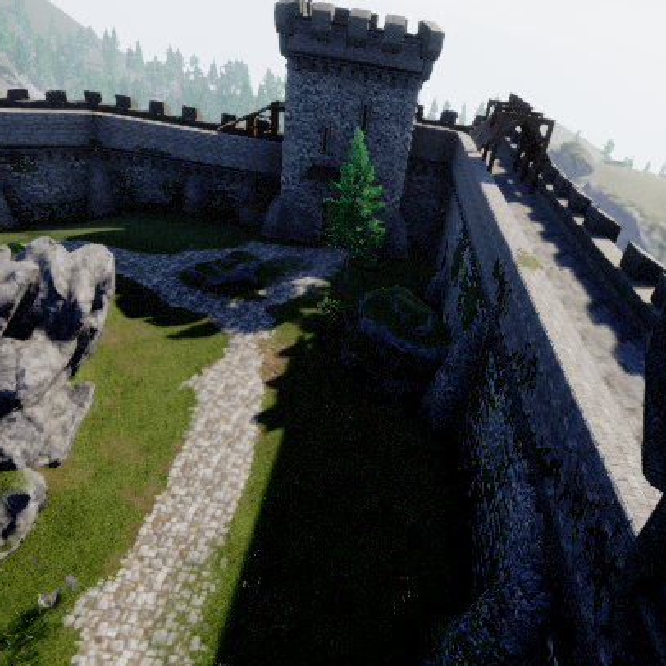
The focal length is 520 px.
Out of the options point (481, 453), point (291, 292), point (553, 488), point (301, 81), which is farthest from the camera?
point (301, 81)

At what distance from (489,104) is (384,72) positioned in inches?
343

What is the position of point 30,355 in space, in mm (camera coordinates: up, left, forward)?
(-834, 11161, 20674)

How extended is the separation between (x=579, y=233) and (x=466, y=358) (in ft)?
24.8

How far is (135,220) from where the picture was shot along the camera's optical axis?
1790 inches

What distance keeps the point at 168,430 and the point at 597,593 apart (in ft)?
61.9

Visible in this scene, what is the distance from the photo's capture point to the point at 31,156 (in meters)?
45.6

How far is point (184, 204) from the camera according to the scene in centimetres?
4822

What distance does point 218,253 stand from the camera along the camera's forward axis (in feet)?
133

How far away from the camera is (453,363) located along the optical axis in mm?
24678

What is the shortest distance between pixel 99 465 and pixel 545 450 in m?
16.9

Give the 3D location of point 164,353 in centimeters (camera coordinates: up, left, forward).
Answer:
(-109, 873, 2864)

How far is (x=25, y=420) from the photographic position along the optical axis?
1936 cm

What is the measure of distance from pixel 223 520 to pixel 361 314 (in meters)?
14.9

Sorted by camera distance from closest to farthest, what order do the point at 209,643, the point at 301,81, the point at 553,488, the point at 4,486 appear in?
the point at 553,488 → the point at 209,643 → the point at 4,486 → the point at 301,81

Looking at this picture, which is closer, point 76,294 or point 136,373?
point 76,294

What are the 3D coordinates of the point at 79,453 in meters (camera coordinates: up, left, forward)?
(-4.71, 9.76, 21.39)

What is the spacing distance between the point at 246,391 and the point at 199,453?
4778mm

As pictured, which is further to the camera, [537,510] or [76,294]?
[76,294]

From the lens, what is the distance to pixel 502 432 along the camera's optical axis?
1807 centimetres

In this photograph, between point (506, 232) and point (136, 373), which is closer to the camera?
point (506, 232)

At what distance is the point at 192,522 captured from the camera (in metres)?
19.7

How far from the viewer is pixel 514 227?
21.7 meters
